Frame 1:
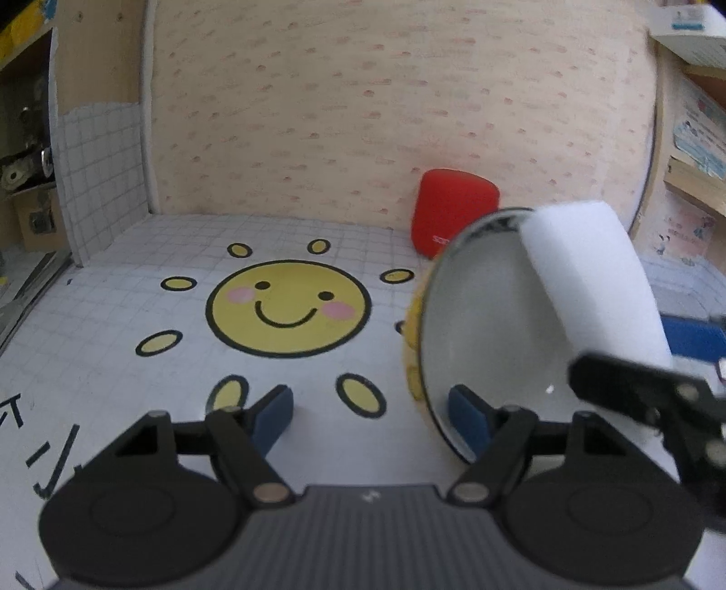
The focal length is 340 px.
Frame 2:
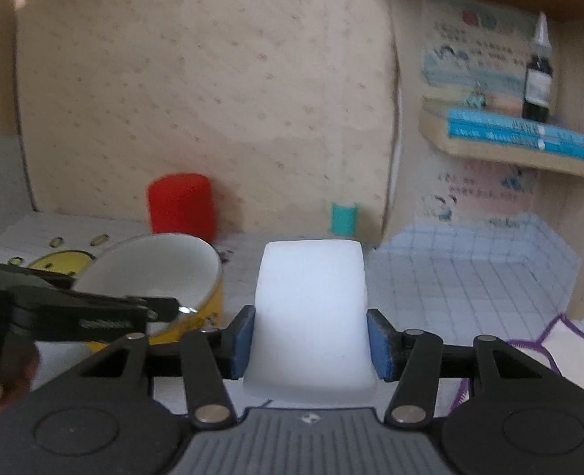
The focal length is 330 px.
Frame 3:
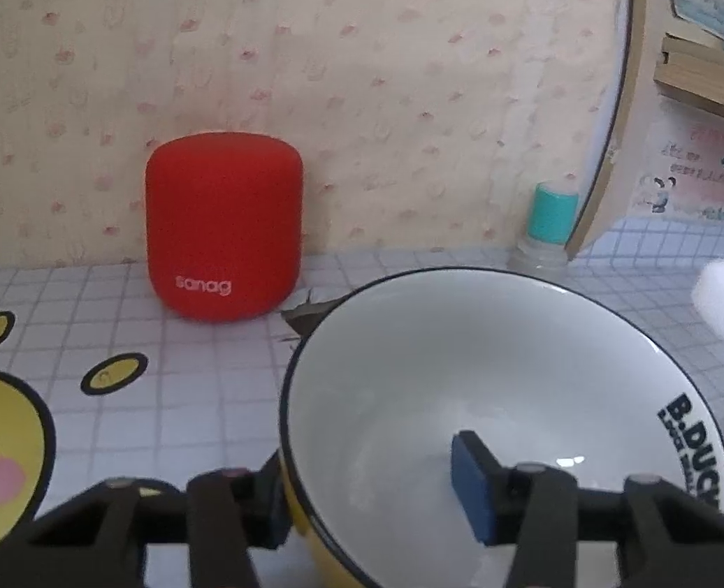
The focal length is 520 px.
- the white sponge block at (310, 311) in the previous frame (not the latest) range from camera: 13.6cm
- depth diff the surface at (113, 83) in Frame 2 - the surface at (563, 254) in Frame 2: 10.4cm
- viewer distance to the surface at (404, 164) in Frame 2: 32.7cm
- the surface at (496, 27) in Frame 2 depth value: 23.8cm
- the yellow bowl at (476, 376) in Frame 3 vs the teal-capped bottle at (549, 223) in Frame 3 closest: The yellow bowl
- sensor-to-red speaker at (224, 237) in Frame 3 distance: 22.2cm
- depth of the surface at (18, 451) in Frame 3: 16.0cm
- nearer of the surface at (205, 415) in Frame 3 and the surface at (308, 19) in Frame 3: The surface at (205, 415) in Frame 3
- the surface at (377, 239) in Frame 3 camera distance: 32.8cm
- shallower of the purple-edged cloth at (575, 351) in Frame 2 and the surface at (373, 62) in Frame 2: The purple-edged cloth at (575, 351) in Frame 2
